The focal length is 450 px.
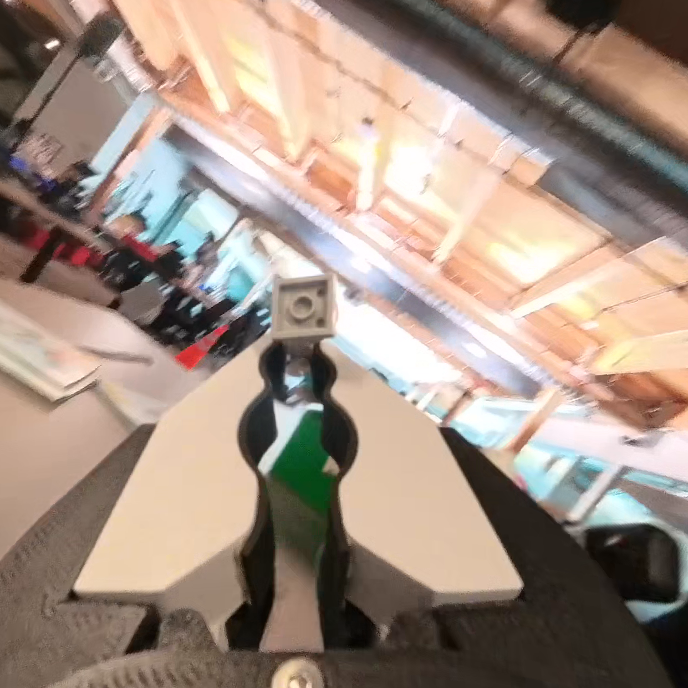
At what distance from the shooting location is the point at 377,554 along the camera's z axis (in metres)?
0.07

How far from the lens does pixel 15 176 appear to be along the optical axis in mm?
3434

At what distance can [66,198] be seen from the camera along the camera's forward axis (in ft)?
10.08

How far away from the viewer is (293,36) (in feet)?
14.03

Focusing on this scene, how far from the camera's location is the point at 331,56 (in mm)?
4310

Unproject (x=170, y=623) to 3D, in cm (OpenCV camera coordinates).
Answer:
(-2.3, 3.8, 5.4)

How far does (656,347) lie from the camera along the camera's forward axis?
4.83 m

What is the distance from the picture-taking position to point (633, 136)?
2344mm

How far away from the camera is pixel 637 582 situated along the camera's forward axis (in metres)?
0.26

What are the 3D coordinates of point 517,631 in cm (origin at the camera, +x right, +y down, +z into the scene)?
(2.3, 3.9, 5.9)

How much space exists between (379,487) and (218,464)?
0.03 metres

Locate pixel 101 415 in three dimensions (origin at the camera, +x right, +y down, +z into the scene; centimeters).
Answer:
(-22.1, 6.7, 37.9)

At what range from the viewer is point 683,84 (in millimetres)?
2792
